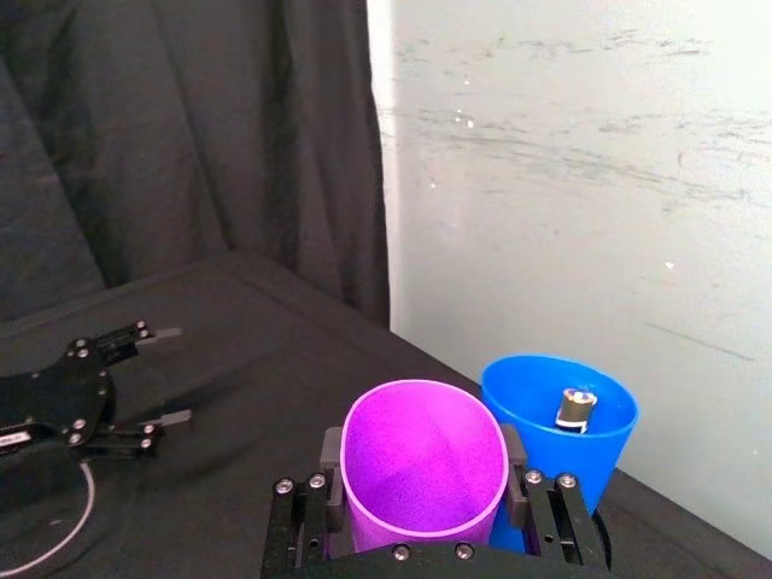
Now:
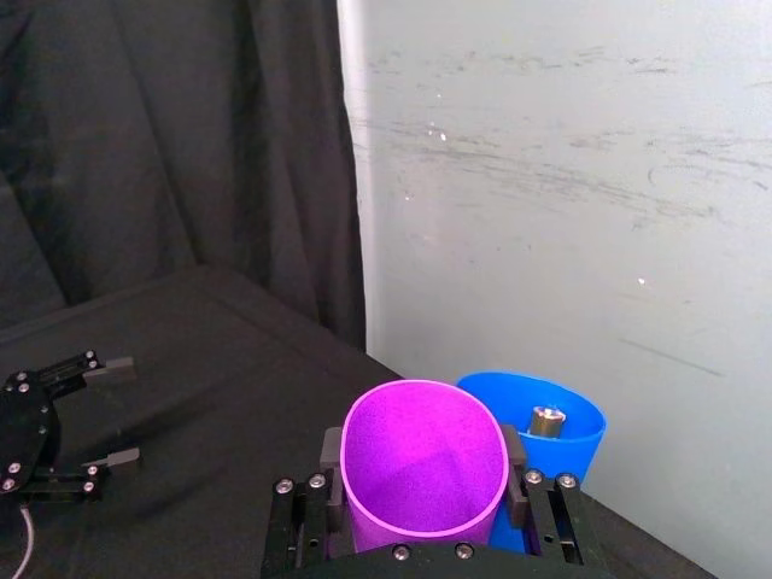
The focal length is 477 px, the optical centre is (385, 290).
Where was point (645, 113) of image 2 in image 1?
[676, 96]
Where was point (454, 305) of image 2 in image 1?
[478, 292]
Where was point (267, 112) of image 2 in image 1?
[296, 101]
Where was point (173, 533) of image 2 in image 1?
[217, 495]
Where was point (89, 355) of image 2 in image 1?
[140, 325]
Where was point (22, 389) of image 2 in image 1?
[81, 354]
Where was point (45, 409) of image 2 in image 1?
[103, 373]
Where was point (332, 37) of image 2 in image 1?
[360, 27]
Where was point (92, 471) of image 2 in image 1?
[148, 429]
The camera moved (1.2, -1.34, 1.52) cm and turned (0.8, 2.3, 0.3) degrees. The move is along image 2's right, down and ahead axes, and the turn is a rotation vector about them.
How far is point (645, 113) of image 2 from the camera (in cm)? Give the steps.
Match in image 1: (676, 96)
Lens distortion: small
With the camera's turn undone = (676, 96) rotated by (-0.8, -2.3, -0.3) degrees = (648, 107)
Shift in y = 107 − 113 = -6 px, too small to triangulate
Depth by eye ≈ 50.3 cm
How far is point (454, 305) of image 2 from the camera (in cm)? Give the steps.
Match in image 1: (478, 292)
Lens distortion: small
With the camera's turn undone = (478, 292) rotated by (-0.8, -2.3, -0.3) degrees = (458, 298)
Shift in y = 298 − 305 = -7 px, too small to triangulate
Depth by eye ≈ 84.4 cm
